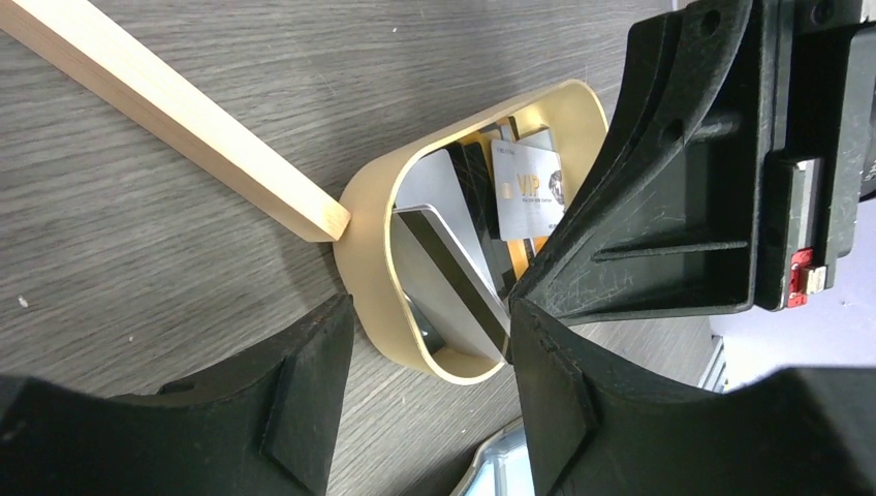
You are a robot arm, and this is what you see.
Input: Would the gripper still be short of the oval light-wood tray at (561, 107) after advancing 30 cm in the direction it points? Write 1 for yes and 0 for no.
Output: 0
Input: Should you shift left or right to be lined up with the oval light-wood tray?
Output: Right
